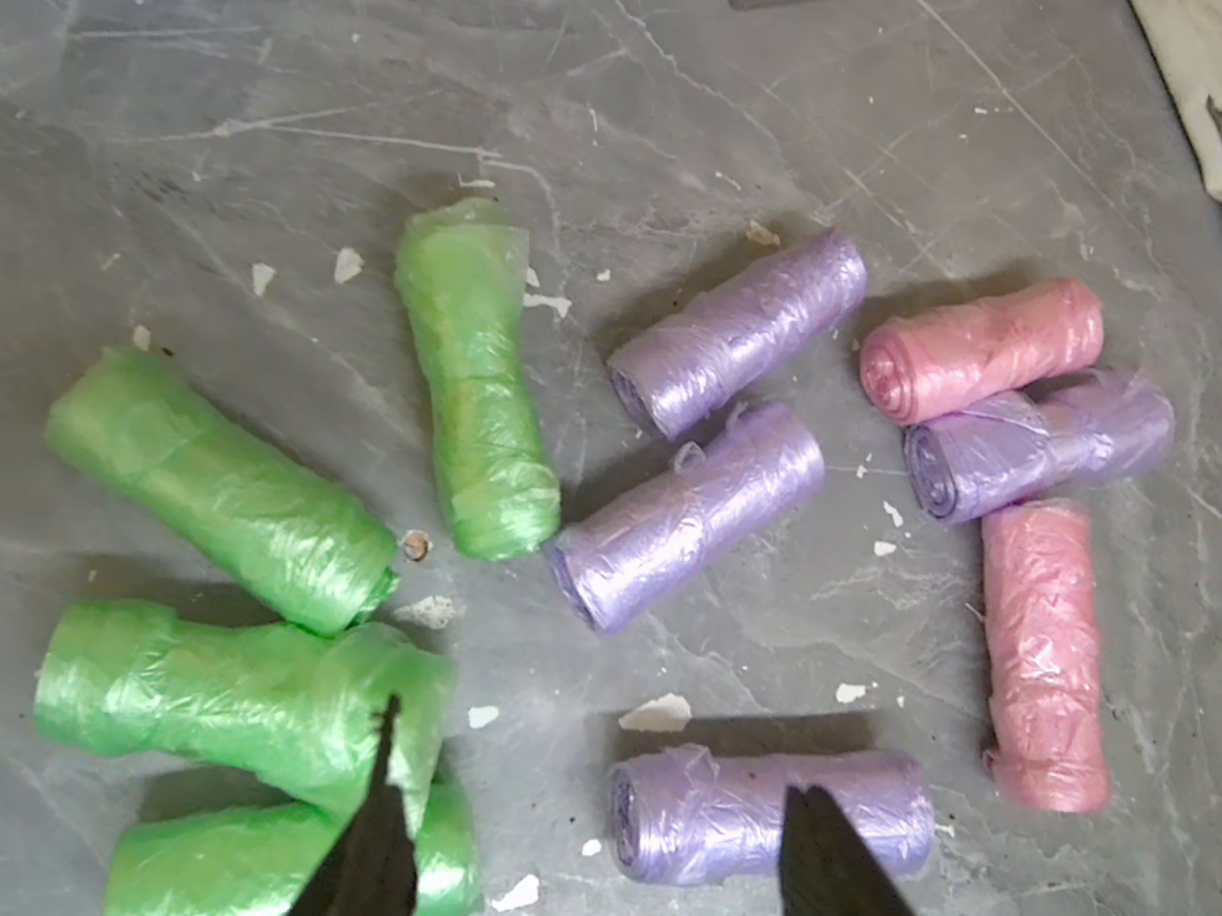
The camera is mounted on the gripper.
Operator: If a sheet slid horizontally across the camera's lens and covered the pink roll at x=941, y=360 before the stored lilac roll at x=749, y=323, which side did it come in from, left or right?
A) right
B) left
Robot: A
Operator: Always grabbing the rightmost remaining item in view, which of the stored lilac roll at x=749, y=323 or the pink roll at x=941, y=360 gets picked second?
A) the stored lilac roll
B) the pink roll
Robot: A
